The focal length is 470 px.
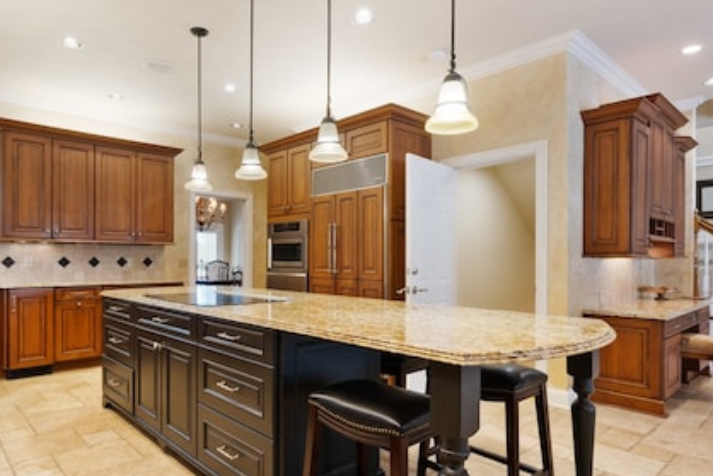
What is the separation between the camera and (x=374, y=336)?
156cm

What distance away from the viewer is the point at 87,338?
4.71 metres

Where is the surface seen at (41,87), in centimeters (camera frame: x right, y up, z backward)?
(-327, 154, -482)

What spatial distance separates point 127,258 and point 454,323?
490 centimetres

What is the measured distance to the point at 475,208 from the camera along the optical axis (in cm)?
595

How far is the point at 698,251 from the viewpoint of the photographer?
568 cm

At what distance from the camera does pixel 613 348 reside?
3.95 metres

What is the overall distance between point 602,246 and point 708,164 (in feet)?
21.2

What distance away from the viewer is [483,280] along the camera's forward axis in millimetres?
6051

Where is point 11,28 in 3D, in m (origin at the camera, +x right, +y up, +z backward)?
(-2.66, 1.60, -3.59)

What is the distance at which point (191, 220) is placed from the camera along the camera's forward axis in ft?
20.3

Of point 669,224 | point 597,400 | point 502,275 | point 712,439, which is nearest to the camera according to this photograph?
point 712,439

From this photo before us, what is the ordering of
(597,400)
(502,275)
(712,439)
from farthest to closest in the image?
(502,275) → (597,400) → (712,439)

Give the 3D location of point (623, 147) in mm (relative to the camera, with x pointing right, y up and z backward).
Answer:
(2125, 705, -4049)

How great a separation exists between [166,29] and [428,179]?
244cm

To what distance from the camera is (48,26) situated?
11.7 ft

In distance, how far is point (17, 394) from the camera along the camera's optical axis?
378 cm

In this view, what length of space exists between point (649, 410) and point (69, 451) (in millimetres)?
4098

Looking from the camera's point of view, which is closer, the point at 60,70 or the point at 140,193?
the point at 60,70

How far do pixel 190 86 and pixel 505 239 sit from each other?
422 centimetres

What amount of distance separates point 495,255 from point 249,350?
4724mm

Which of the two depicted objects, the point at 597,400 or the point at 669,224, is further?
the point at 669,224

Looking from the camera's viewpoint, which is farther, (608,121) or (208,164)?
(208,164)
